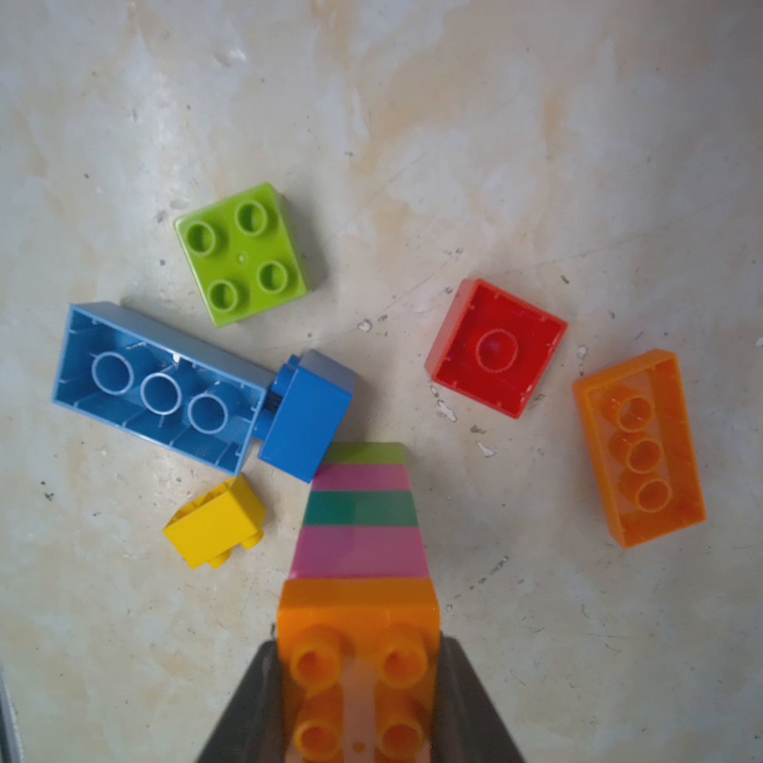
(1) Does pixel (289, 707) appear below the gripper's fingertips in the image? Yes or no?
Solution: yes
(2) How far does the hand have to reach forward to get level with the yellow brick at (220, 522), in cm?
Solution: about 6.2 cm
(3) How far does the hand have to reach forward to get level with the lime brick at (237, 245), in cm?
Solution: about 7.4 cm
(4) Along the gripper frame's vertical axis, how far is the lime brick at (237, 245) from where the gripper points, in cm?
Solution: 7.0 cm up
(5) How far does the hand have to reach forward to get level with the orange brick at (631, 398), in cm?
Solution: about 7.5 cm
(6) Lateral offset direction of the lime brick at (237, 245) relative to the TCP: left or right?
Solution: left
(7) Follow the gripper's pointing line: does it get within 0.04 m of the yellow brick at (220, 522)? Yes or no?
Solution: no
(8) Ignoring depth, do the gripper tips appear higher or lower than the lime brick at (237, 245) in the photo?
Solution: lower
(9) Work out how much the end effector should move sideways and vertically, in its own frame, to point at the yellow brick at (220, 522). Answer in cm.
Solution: 5.4 cm to the left, 2.1 cm down
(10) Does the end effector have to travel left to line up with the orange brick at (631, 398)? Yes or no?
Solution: no
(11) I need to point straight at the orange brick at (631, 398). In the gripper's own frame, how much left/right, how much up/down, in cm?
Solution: 9.5 cm to the right, 2.1 cm up
